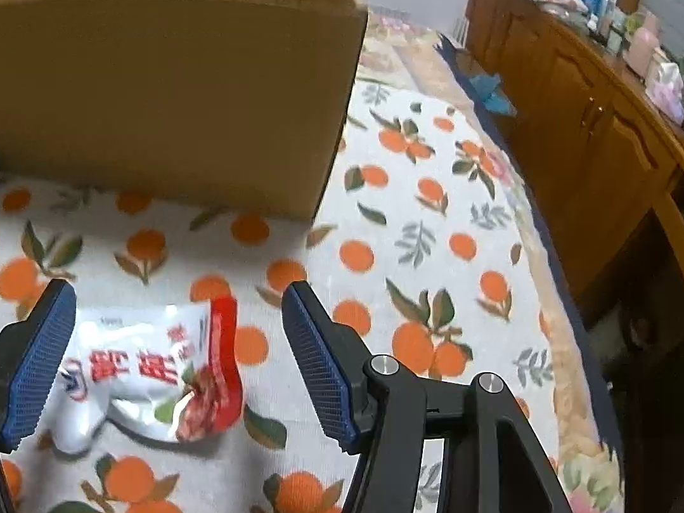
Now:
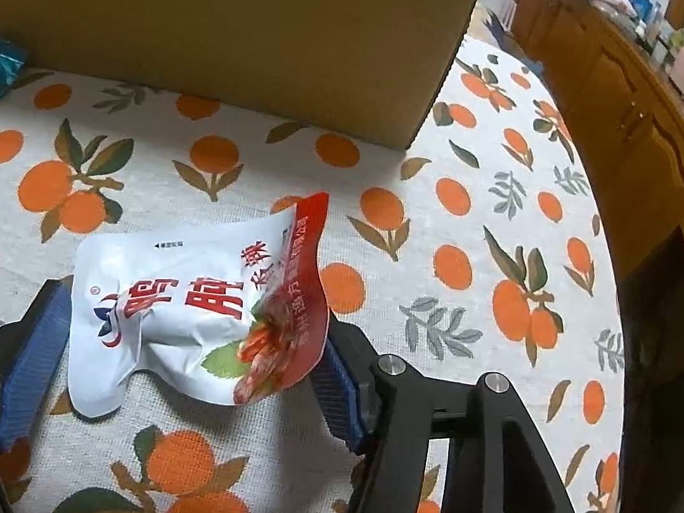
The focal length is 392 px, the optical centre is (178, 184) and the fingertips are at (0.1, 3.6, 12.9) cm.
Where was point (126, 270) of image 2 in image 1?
[80, 344]
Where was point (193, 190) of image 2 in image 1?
[130, 277]
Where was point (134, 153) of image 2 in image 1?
[83, 247]
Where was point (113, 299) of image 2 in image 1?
[76, 363]
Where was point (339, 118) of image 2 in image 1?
[249, 203]
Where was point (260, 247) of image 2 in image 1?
[182, 330]
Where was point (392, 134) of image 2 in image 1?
[296, 210]
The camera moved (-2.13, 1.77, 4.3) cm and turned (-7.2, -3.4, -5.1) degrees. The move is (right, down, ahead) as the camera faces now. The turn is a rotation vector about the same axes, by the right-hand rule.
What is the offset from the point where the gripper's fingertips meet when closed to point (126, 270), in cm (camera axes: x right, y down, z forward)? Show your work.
In image 1: (80, 344)
Lens distortion: too large to triangulate
Estimated depth ≈ 12.2 cm
Right of the camera = (x - centre x) * depth / focal length = (126 - 178) * 12.2 / 392 = -1.6 cm
Down from the camera = (y - centre y) * depth / focal length = (270 - 184) * 12.2 / 392 = 2.7 cm
From the fingertips = (right, down, depth) - fingertips = (-1.6, 2.7, 12.2) - (0.1, 3.6, 12.9) = (-1.7, -0.9, -0.7) cm
Between the fingers? maybe
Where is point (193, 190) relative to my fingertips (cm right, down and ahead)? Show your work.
In image 1: (130, 277)
Lens distortion: small
Without the rotation = (130, 277) rotated by (7.2, 3.4, 5.1) degrees = (149, 222)
Disparity in x = 149 - 193 = -44 px
Pixels from centre = 149 - 178 = -29 px
Depth = (focal length * move right - pixels from centre * move ahead) / disparity = (392 * (-2.13) - (-29) * 4.3) / (-44) = (-834.96 - (-124.7)) / (-44) = -710.26 / (-44) = 16.1 cm
Right of the camera = (x - centre x) * depth / focal length = (193 - 178) * 16.1 / 392 = 0.6 cm
Down from the camera = (y - centre y) * depth / focal length = (190 - 184) * 16.1 / 392 = 0.2 cm
From the fingertips = (right, down, depth) - fingertips = (0.6, 0.2, 16.1) - (0.1, 3.6, 12.9) = (0.5, -3.4, 3.2) cm
Between the fingers? no
